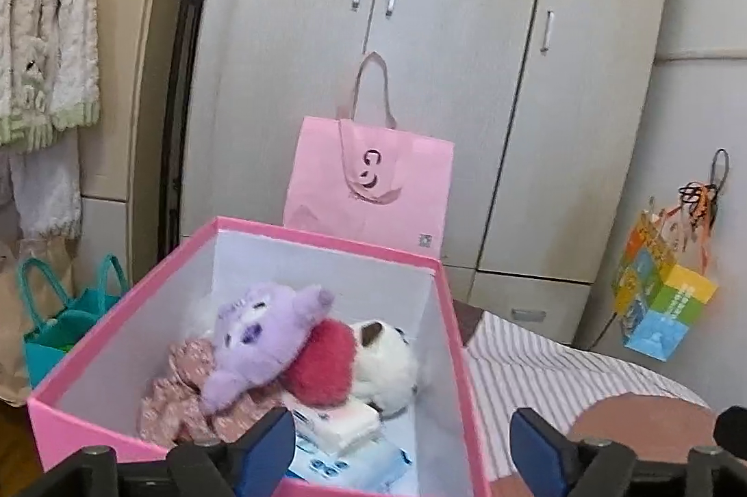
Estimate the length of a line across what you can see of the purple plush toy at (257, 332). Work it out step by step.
Actual span ≈ 8.8 cm
Edges: (201, 394), (298, 290)
Span in the image = √((298 − 201)² + (394 − 290)²) = 142 px
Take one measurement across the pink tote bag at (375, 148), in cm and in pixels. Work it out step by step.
Actual span ≈ 31.0 cm
Edges: (300, 133), (451, 164)
Span in the image = √((451 − 300)² + (164 − 133)²) = 154 px
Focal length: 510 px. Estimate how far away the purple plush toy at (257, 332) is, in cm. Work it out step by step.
Depth = focal length × actual span ÷ span in the image = 510 × 8.8 ÷ 142 = 31.6 cm
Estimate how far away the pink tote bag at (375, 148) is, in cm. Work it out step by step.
Depth = focal length × actual span ÷ span in the image = 510 × 31.0 ÷ 154 = 102.7 cm
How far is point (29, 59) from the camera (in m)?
0.740
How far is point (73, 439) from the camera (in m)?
0.178
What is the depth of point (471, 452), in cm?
23.2
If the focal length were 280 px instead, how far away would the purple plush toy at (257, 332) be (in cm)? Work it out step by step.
Depth = focal length × actual span ÷ span in the image = 280 × 8.8 ÷ 142 = 17.4 cm
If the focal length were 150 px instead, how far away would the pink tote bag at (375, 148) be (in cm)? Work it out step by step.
Depth = focal length × actual span ÷ span in the image = 150 × 31.0 ÷ 154 = 30.2 cm
